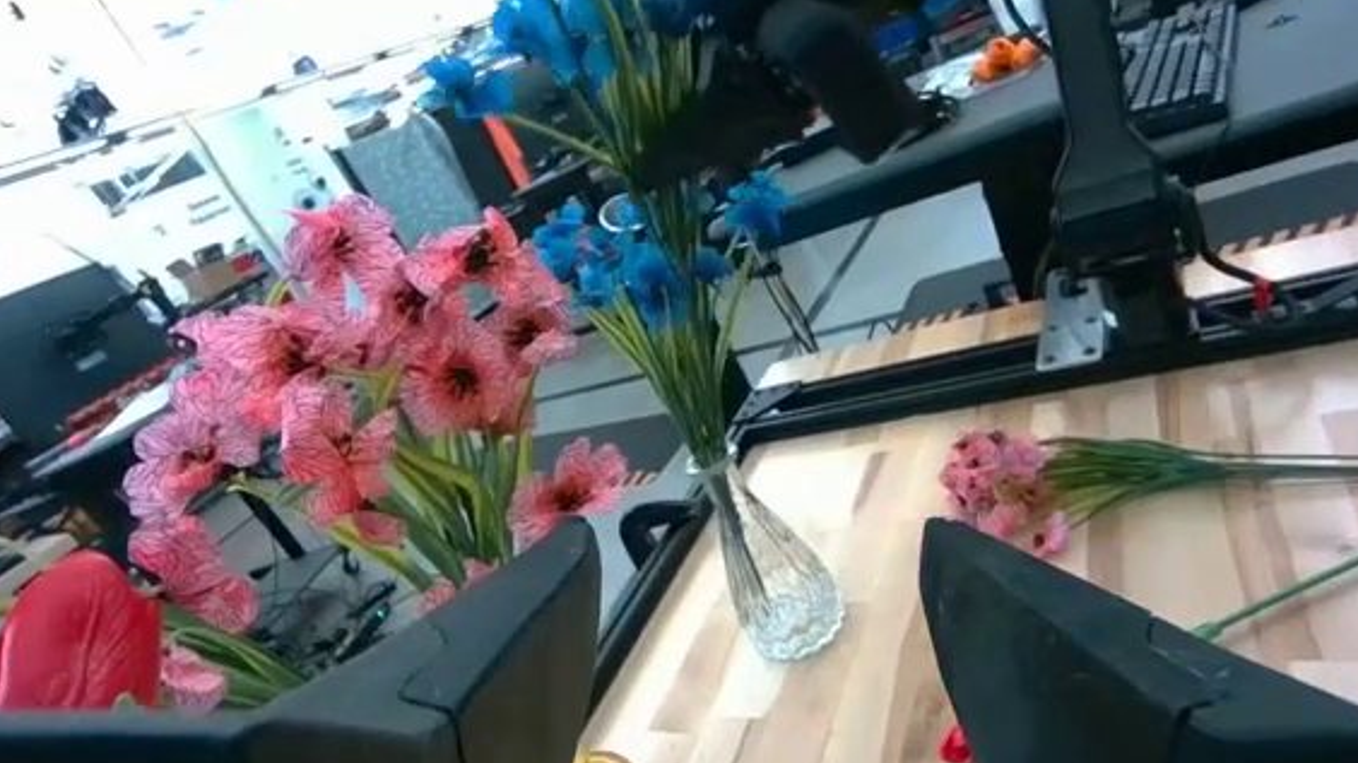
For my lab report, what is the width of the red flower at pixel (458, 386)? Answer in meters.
0.028
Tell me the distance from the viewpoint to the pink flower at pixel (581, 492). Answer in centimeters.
20.8
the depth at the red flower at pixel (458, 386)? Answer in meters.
0.199
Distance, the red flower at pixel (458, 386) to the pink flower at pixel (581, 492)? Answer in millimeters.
42
